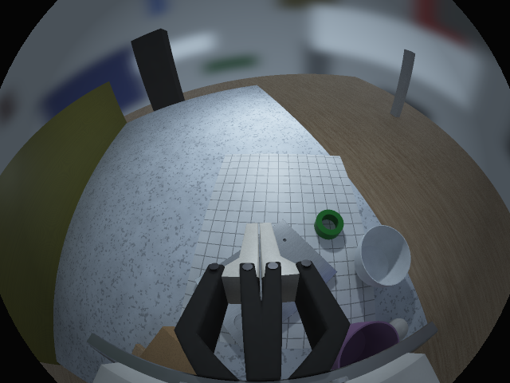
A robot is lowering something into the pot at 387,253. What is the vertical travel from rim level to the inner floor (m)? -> 0.05 m
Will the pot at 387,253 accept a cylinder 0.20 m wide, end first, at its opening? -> No
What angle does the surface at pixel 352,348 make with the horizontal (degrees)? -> 0°
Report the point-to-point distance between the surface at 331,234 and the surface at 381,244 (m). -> 0.11 m
